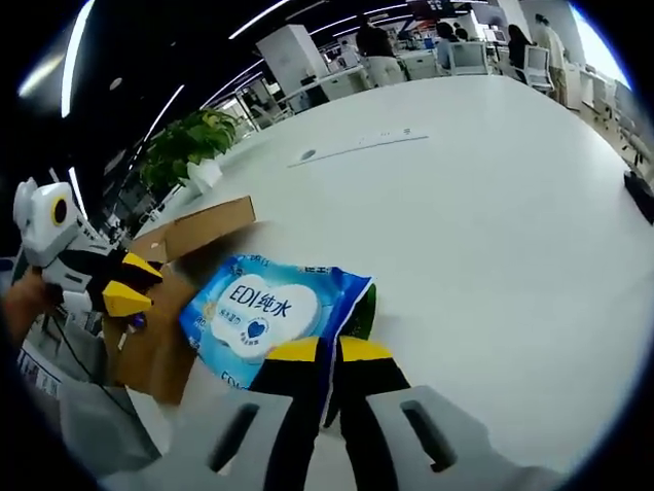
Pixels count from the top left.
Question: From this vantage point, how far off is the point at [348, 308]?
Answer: roughly 126 mm

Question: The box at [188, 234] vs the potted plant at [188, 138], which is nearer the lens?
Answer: the box

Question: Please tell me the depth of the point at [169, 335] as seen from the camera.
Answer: roughly 178 mm

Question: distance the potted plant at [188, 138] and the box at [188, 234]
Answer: roughly 520 mm

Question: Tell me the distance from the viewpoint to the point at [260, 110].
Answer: roughly 4494 mm

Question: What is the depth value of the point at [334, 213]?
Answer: roughly 264 mm

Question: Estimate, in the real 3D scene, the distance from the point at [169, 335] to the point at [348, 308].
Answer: roughly 204 mm

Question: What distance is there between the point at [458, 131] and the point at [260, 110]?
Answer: roughly 5612 mm

